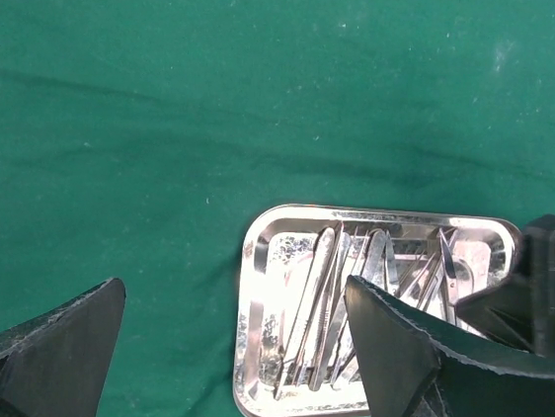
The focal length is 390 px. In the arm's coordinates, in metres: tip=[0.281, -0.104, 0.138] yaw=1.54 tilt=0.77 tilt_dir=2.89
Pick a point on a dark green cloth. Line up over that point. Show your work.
Dark green cloth: at (129, 118)
Spot straight below the gripper: (204, 238)
Gap right in the image ≈ -0.047 m
Gap up in the image ≈ 0.080 m
Image right, in the arm's axes = (cos(yaw), sin(yaw)) = (cos(1.54), sin(1.54)) = (0.031, 1.000)
Image up, in the arm's axes = (-sin(yaw), cos(yaw)) = (-1.000, 0.031)
Move = gap right * image right + gap up * image up = -0.047 * (0.031, 1.000) + 0.080 * (-1.000, 0.031) = (-0.081, -0.045) m
New position = tip + move = (0.281, -0.104) + (-0.081, -0.045) = (0.200, -0.149) m
Length of the move = sqrt((-0.081)^2 + (-0.045)^2) = 0.093 m
Lined up to begin with (within 0.02 m)? 0.093 >= 0.02, so no
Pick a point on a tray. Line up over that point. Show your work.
Tray: at (431, 260)
Spot straight below the gripper: (204, 238)
Gap right in the image ≈ 0.186 m
Gap up in the image ≈ -0.023 m
Image right, in the arm's axes = (cos(yaw), sin(yaw)) = (cos(1.54), sin(1.54)) = (0.031, 1.000)
Image up, in the arm's axes = (-sin(yaw), cos(yaw)) = (-1.000, 0.031)
Move = gap right * image right + gap up * image up = 0.186 * (0.031, 1.000) + (-0.023) * (-1.000, 0.031) = (0.029, 0.185) m
New position = tip + move = (0.281, -0.104) + (0.029, 0.185) = (0.310, 0.081) m
Length of the move = sqrt(0.029^2 + 0.185^2) = 0.187 m
Lined up to begin with (within 0.02 m)? 0.187 >= 0.02, so no
